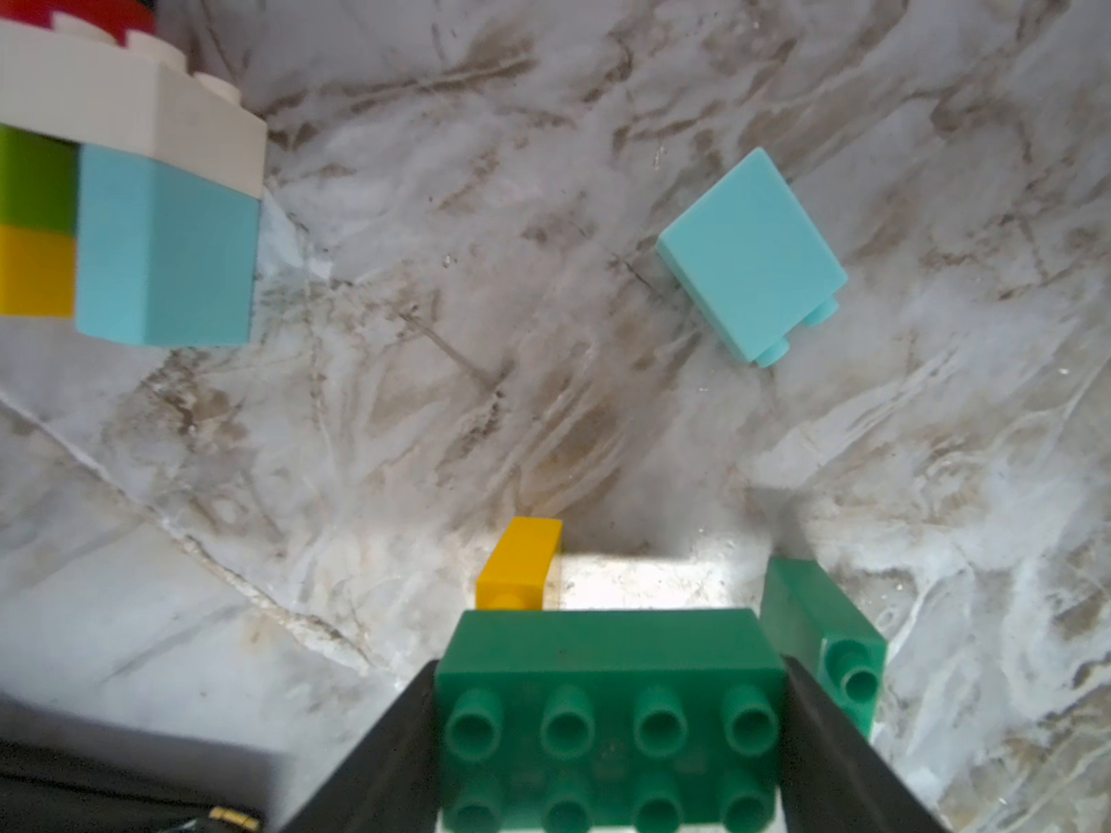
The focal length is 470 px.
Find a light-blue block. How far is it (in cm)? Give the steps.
Position in the image: (751, 246)
Endpoints: (704, 194), (807, 325)
Size in the image = sqrt((807 - 704)**2 + (325 - 194)**2) = 167 px
Real size ~ 4.0 cm
Distance from the camera = focal length * real size / size in the image = 470 * 4.0 / 167 = 11.3 cm
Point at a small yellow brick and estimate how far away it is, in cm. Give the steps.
Position in the image: (521, 561)
Endpoints: (490, 556), (548, 574)
Size in the image = sqrt((548 - 490)**2 + (574 - 556)**2) = 61 px
Real size ~ 1.6 cm
Distance from the camera = focal length * real size / size in the image = 470 * 1.6 / 61 = 12.3 cm
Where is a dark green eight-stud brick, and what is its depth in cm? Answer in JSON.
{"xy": [605, 638], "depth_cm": 8.5}
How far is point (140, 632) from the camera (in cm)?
14.9
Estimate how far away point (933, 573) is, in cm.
14.5
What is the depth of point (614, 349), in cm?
13.6
